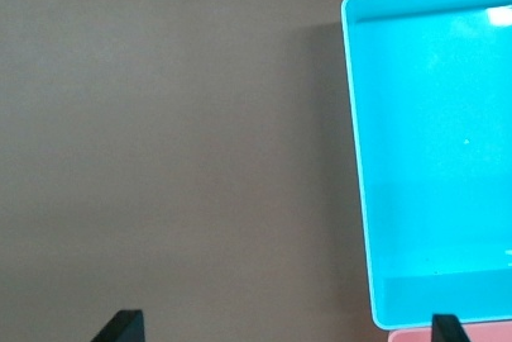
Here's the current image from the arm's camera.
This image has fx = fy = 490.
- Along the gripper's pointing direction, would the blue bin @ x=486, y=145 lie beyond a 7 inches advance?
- Yes
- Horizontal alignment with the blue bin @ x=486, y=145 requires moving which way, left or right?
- That's right.
